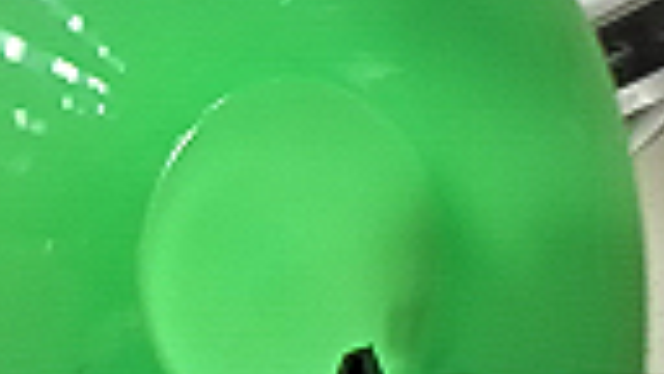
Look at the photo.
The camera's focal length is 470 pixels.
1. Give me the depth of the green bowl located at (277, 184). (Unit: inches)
Looks like 7.8 in.
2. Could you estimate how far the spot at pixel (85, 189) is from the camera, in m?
0.197 m or so.
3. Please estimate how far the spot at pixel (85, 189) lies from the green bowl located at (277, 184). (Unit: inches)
approx 3.2 in
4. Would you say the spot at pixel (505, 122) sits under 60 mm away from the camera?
No.
